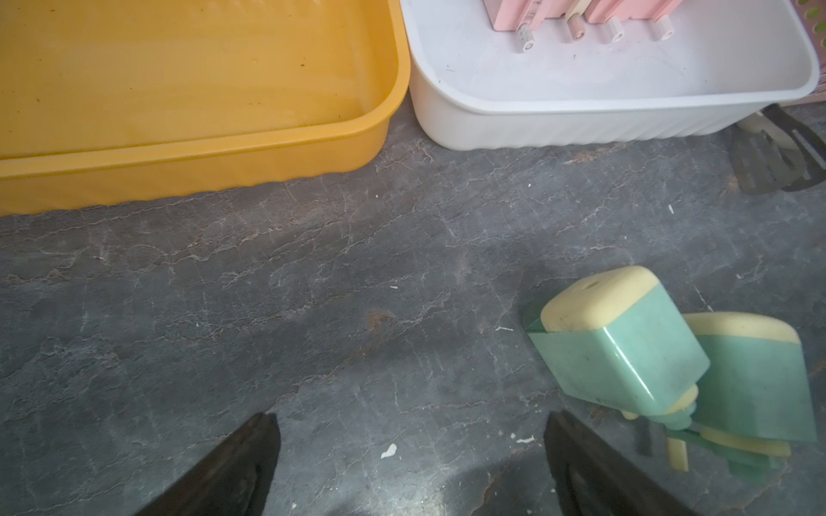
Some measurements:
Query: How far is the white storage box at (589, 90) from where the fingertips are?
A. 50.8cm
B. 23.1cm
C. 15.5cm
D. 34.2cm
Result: D. 34.2cm
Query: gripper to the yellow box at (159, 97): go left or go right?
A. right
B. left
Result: B. left
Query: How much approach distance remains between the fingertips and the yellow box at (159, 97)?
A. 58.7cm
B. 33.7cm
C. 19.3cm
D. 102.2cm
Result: C. 19.3cm
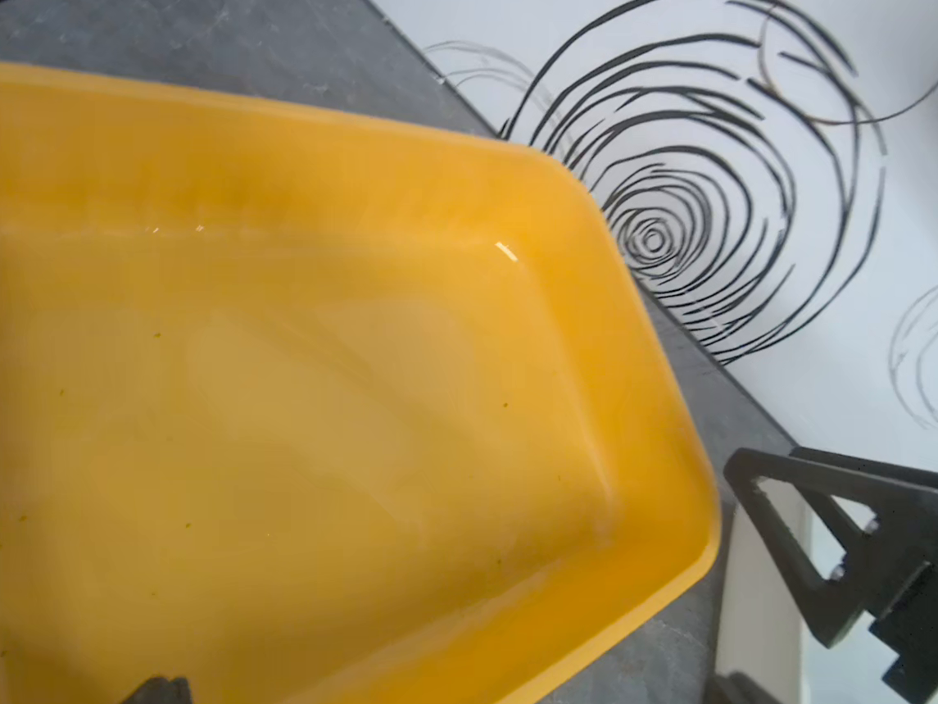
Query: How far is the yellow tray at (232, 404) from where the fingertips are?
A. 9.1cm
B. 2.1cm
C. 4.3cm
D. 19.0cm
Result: D. 19.0cm
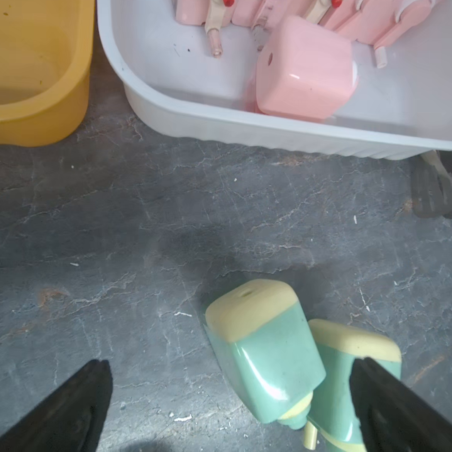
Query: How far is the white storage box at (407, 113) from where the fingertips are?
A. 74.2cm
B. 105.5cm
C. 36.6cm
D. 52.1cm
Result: C. 36.6cm
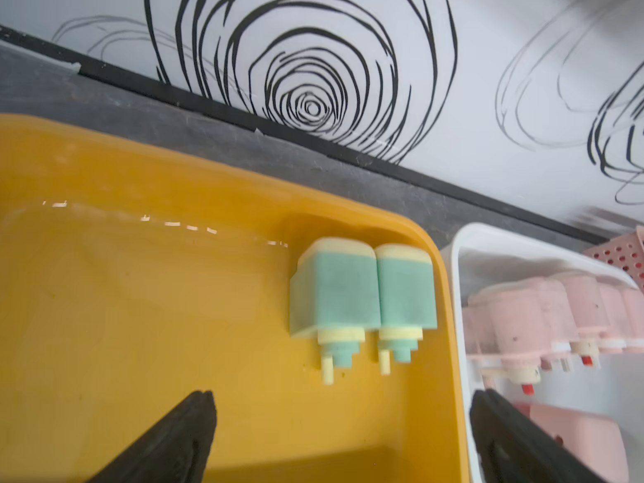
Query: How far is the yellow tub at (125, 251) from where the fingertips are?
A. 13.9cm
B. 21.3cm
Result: B. 21.3cm
